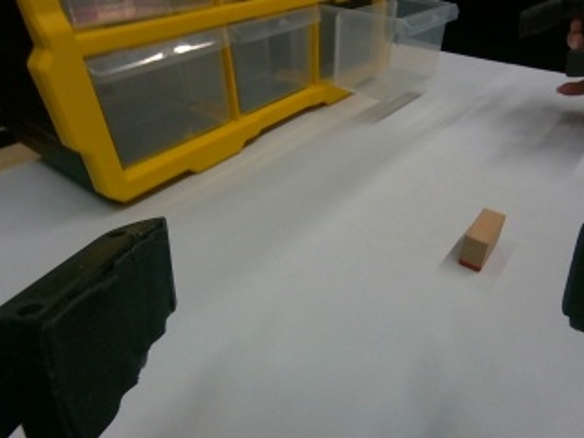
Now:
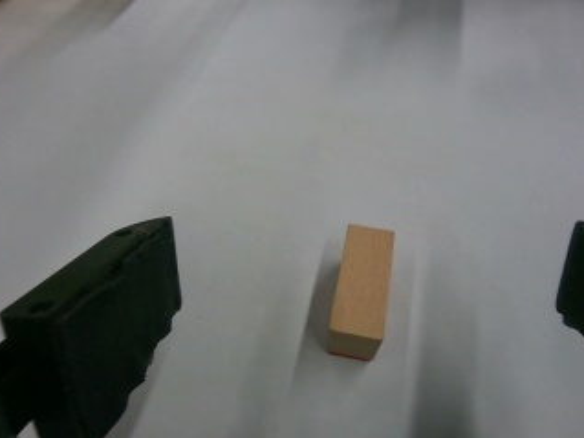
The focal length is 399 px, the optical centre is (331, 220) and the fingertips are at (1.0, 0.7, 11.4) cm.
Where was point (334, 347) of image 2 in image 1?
[463, 255]
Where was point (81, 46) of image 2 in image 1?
[359, 130]
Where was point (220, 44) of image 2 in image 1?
[433, 139]
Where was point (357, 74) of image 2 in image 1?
[506, 163]
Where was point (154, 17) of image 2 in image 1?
[399, 123]
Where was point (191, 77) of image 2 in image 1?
[413, 151]
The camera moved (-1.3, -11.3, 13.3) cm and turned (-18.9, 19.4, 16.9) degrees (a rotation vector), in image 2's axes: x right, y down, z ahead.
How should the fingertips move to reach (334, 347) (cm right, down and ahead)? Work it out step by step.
Match in image 1: (463, 255)
Lens distortion: small
With the camera's turn undone = (463, 255) rotated by (18.9, -19.4, -16.9) degrees = (311, 104)
Shift in y = 104 - 347 = -243 px
Pixels from centre = 104 - 220 = -116 px
Depth = (focal length * move down - pixels from centre * move ahead) / shift = (399 * (-11.3) - (-116) * 13.3) / (-243) = (-4508.7 - (-1542.8)) / (-243) = -2965.9 / (-243) = 12.2 cm
Right of the camera = (x - centre x) * depth / focal length = (334 - 331) * 12.2 / 399 = 0.1 cm
Down from the camera = (y - centre y) * depth / focal length = (347 - 220) * 12.2 / 399 = 3.9 cm
Offset = (right, down, depth) - fingertips = (0.1, 3.9, 12.2) - (1.0, 0.7, 11.4) = (-0.9, 3.2, 0.8) cm
Is that point where the fingertips would close? no
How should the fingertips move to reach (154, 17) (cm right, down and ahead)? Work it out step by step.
Match in image 1: (399, 123)
Lens distortion: small
With the camera's turn undone = (399, 123) rotated by (18.9, -19.4, -16.9) degrees = (204, -34)
Shift in y = -34 - 17 = -51 px
Pixels from centre = -34 - 220 = -254 px
Depth = (focal length * move down - pixels from centre * move ahead) / shift = (399 * (-11.3) - (-254) * 13.3) / (-51) = (-4508.7 - (-3378.2)) / (-51) = -1130.5 / (-51) = 22.2 cm
Right of the camera ~ -10.0 cm
Down from the camera ~ -11.4 cm
Offset = (right, down, depth) - fingertips = (-10.0, -11.4, 22.2) - (1.0, 0.7, 11.4) = (-11.0, -12.1, 10.8) cm
Is that point where the fingertips would close? no
